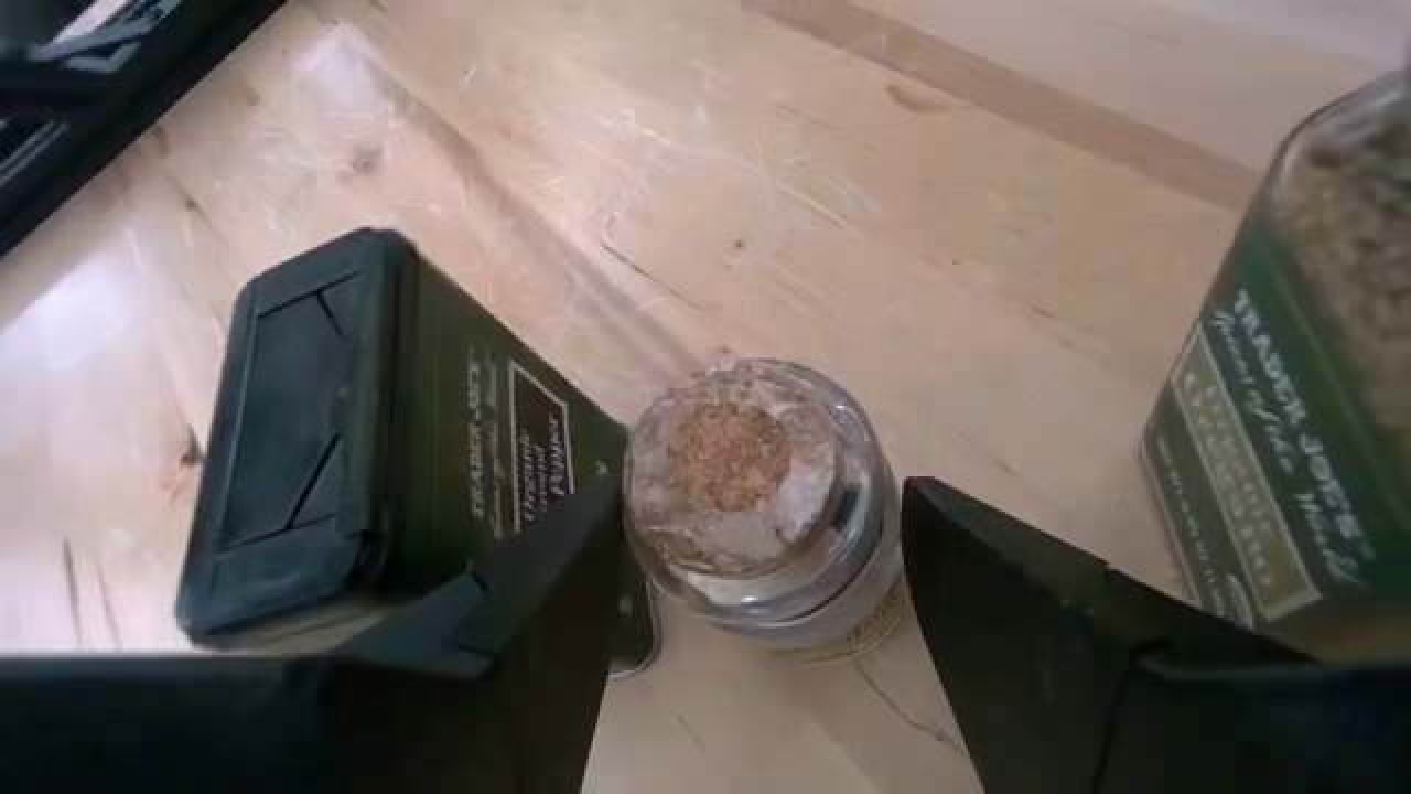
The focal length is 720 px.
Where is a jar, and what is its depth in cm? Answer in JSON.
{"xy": [761, 488], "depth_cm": 9.4}
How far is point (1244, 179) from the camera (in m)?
0.149
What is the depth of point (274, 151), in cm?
29.0
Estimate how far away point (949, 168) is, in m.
0.175
